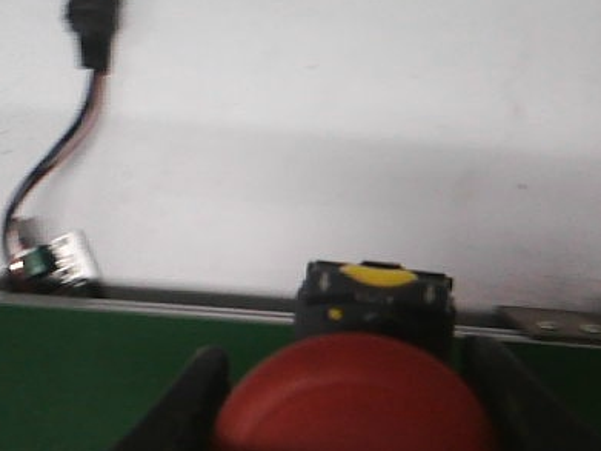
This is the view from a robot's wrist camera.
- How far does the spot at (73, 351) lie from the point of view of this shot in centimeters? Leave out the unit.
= 27
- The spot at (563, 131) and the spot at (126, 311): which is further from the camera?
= spot at (563, 131)
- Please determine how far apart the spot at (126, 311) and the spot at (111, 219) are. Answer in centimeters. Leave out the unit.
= 8
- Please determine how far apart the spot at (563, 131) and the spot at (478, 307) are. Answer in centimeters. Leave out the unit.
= 9
